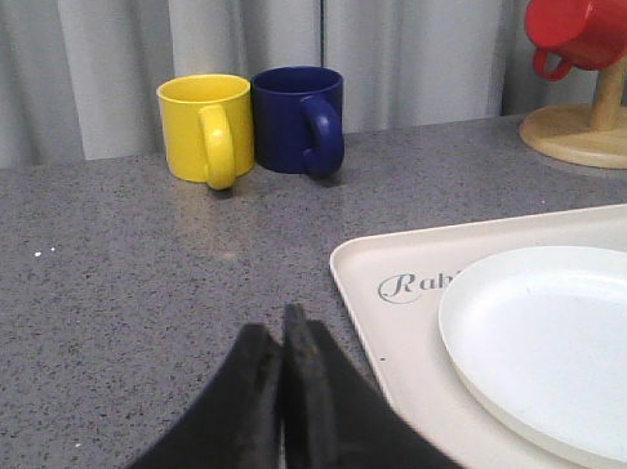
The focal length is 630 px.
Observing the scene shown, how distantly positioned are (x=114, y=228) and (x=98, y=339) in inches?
5.84

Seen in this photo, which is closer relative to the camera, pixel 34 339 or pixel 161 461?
pixel 161 461

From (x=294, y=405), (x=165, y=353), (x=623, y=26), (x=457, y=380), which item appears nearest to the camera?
(x=294, y=405)

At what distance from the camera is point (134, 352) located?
38.9 centimetres

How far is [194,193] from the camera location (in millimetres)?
577

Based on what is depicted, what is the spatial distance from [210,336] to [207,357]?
0.063 feet

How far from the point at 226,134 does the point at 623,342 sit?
33.5 centimetres

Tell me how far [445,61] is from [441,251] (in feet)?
0.93

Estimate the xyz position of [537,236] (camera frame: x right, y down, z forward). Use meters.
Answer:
(0.169, 0.001, 0.491)

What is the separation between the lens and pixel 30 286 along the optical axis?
1.489 ft

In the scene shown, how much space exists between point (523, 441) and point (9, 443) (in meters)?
0.26

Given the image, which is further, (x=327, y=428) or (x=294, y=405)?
(x=294, y=405)

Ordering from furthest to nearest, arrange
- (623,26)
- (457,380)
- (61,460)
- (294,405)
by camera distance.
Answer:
(623,26) > (457,380) > (61,460) > (294,405)

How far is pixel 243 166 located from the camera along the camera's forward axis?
60.6 centimetres

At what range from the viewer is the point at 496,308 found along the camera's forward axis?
41.3 centimetres

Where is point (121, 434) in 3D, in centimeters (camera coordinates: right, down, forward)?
(-10.1, 10.6, 33.3)

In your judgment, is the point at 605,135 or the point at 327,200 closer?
the point at 327,200

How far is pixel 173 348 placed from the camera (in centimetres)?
39.2

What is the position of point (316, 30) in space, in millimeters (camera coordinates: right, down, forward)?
(3, -206, 634)

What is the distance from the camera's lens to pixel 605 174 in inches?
22.95

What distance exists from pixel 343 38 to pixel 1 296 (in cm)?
39.9

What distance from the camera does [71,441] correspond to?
0.33m

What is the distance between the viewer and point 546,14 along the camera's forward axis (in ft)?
1.81
